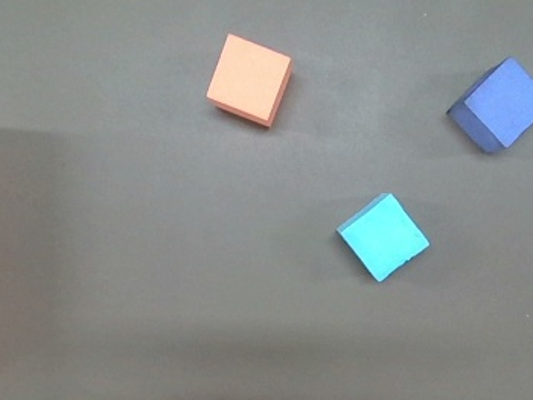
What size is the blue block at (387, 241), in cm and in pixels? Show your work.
Actual size ≈ 6.3 cm
Edges: (362, 210), (404, 262)
Apparent size = √((404 - 362)² + (262 - 210)²) = 67 px
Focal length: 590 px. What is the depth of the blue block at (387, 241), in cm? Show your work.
Depth = focal length · actual size / apparent size = 590 · 6.3 / 67 = 55.5 cm
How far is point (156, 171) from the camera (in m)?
0.60
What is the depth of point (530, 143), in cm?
59.4
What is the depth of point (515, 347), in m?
0.62
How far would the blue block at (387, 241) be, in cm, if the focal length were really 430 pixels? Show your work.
Depth = focal length · actual size / apparent size = 430 · 6.3 / 67 = 40.4 cm
